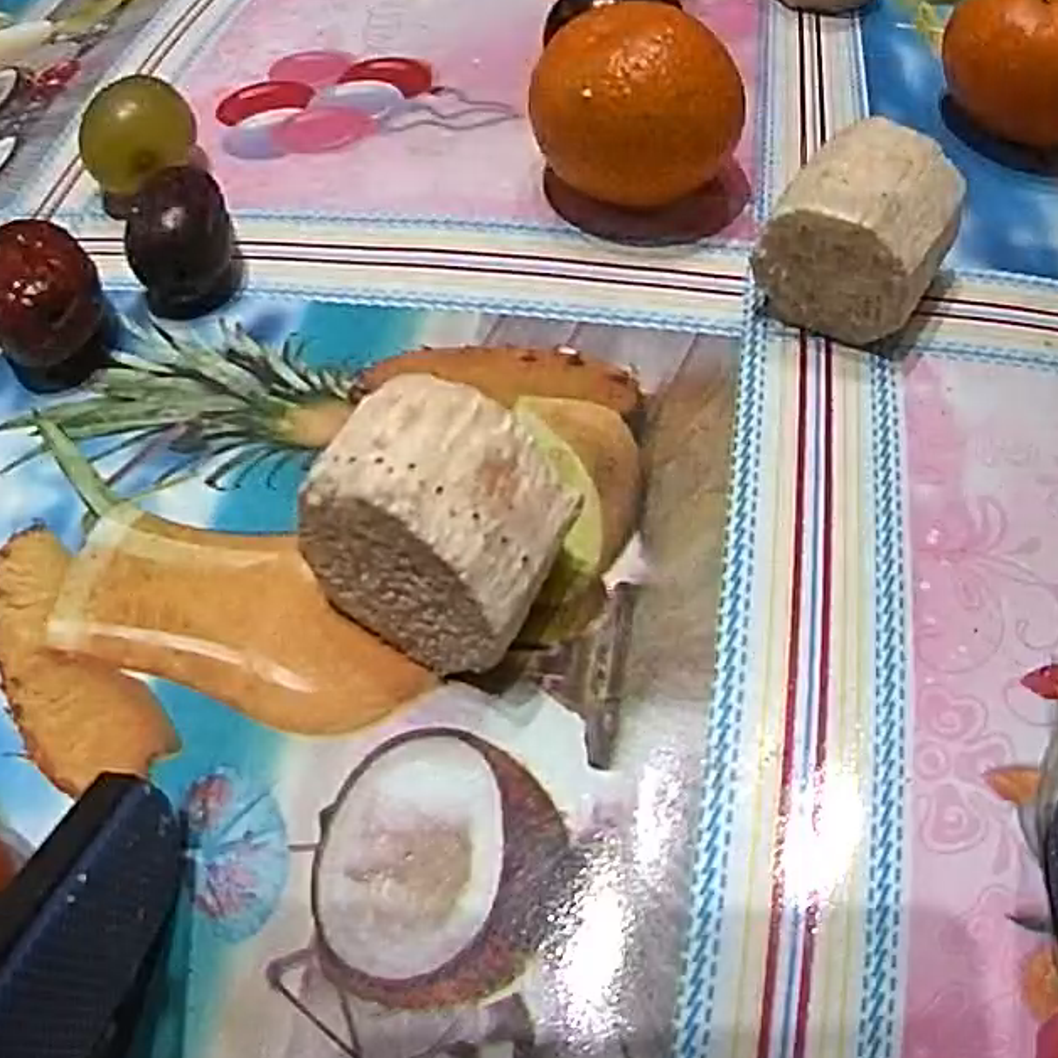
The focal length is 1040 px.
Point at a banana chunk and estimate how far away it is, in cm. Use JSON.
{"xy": [858, 233], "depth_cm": 13.8}
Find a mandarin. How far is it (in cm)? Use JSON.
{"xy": [1036, 64], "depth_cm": 16.9}
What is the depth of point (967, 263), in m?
0.167
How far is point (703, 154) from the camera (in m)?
0.158
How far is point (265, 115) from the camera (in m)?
0.195
